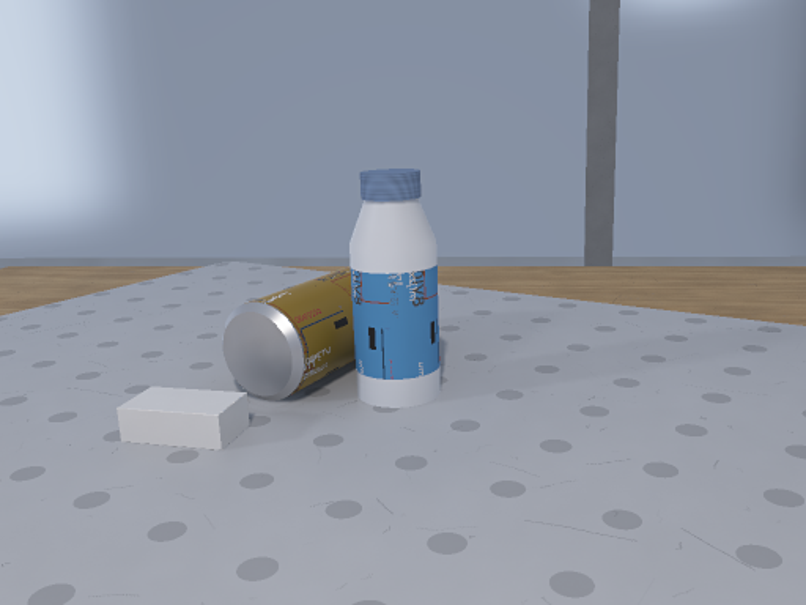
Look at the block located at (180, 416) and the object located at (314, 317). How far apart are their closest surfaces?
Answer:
2.6 cm
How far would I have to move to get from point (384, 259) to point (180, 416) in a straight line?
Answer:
11.9 cm
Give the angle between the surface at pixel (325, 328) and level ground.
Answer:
70°
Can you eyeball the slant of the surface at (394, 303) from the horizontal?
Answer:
90°
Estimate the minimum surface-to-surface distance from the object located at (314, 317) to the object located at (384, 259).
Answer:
1.0 cm
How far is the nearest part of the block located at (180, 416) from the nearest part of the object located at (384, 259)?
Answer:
6.0 cm
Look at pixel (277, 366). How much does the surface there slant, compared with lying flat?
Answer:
90°
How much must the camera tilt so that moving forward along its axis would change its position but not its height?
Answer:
14°
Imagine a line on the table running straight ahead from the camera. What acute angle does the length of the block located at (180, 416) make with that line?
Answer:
75°
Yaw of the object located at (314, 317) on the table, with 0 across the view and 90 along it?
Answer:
61°
